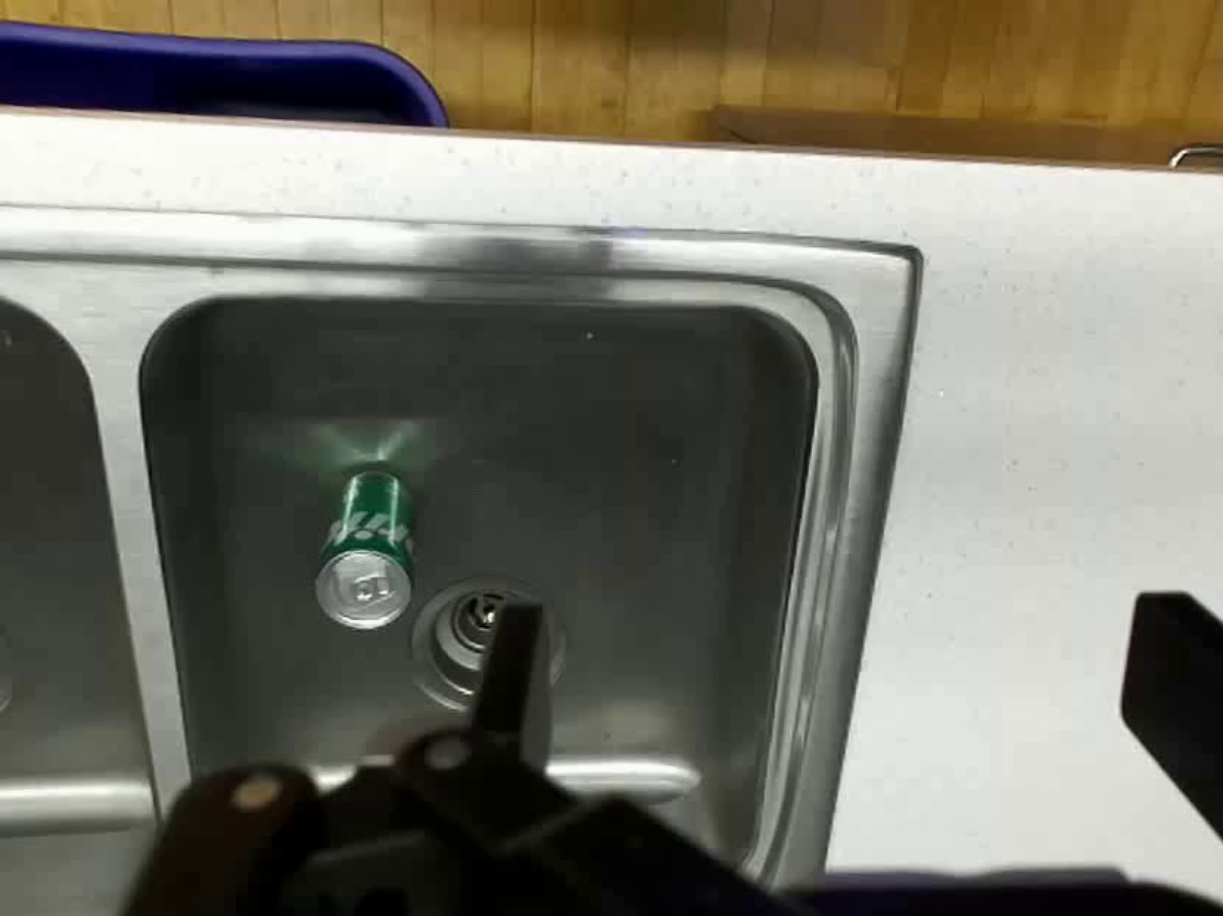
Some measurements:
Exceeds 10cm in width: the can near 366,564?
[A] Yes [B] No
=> B
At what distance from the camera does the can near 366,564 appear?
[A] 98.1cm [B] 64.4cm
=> B
